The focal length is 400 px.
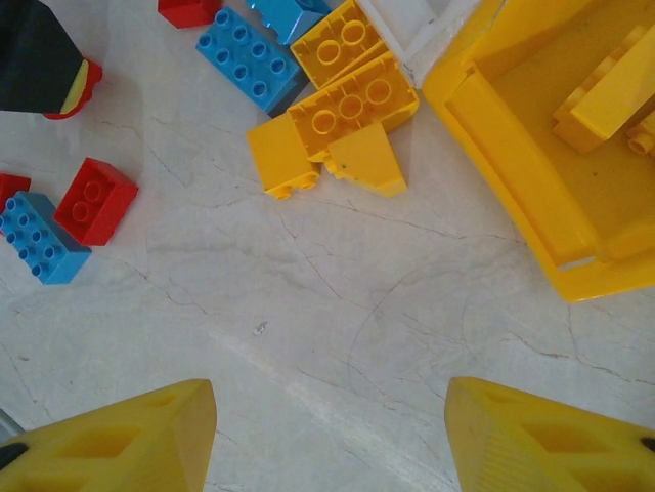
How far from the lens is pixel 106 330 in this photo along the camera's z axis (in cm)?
27.6

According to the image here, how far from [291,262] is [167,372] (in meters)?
0.112

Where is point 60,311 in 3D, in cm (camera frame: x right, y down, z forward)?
(-18.9, 4.6, 28.8)

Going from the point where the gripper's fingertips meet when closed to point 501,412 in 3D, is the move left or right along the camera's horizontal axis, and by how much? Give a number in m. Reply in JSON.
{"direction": "right", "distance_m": 0.031}

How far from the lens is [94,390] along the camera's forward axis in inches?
10.95

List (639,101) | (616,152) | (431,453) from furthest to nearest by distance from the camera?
(431,453) → (616,152) → (639,101)

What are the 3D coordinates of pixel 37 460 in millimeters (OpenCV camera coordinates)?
(-42, 32, 59)

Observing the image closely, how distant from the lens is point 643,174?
0.188 meters

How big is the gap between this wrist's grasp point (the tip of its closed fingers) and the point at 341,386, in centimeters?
14.3

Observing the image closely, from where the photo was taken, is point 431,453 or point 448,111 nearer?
point 448,111

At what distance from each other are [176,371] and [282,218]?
12.2cm

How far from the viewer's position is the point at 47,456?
6.0cm

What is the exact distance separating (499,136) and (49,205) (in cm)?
29.9

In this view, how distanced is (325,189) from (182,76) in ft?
0.417

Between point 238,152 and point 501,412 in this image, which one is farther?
point 238,152

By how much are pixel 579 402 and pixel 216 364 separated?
7.90 inches

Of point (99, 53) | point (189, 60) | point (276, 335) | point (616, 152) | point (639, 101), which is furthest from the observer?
point (99, 53)

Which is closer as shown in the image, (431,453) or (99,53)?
(431,453)

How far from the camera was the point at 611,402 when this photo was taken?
0.626 feet

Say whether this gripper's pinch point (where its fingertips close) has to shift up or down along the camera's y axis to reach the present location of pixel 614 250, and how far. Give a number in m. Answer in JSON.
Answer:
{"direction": "up", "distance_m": 0.034}

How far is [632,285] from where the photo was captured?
0.150 metres

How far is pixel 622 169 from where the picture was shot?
0.190 m

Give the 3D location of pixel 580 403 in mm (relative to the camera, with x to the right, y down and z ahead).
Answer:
(126, 76, 195)

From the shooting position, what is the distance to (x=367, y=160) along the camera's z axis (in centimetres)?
19.6

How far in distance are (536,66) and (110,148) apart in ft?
0.886

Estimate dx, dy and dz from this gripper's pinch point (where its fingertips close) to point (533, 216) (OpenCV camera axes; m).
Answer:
(0.091, -0.048, 0.082)

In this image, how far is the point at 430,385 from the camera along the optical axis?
21.5 cm
